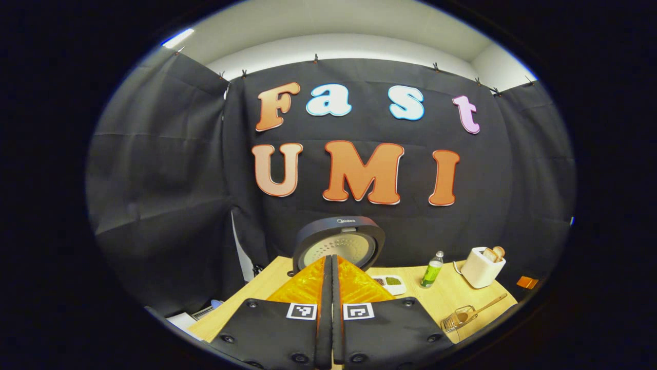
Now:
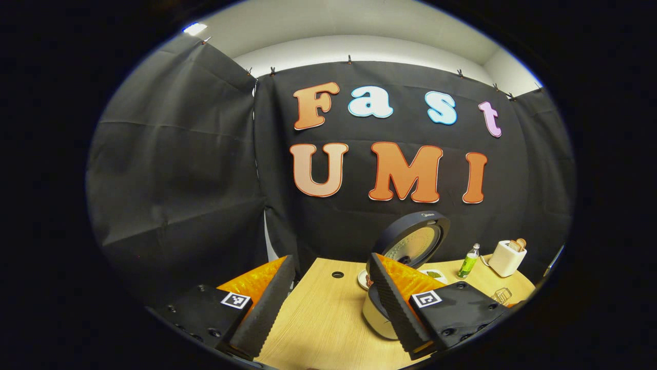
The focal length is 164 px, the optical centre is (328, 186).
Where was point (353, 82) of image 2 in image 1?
[315, 81]
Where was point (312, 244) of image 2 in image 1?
[276, 242]
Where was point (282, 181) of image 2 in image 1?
[248, 180]
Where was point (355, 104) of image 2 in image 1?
[313, 103]
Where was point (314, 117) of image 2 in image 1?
[274, 118]
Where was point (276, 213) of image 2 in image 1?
[243, 211]
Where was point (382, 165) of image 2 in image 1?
[336, 164]
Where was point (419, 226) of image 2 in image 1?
[330, 233]
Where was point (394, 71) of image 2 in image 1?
[359, 67]
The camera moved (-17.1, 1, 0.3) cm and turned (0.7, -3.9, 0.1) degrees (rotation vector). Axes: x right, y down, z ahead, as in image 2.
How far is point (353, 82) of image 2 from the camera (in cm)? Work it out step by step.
In image 1: (315, 81)
Lens distortion: too large to triangulate
Depth ~ 75.9 cm
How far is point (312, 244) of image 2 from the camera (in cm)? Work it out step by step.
In image 1: (276, 242)
Lens distortion: too large to triangulate
Depth ~ 99.6 cm
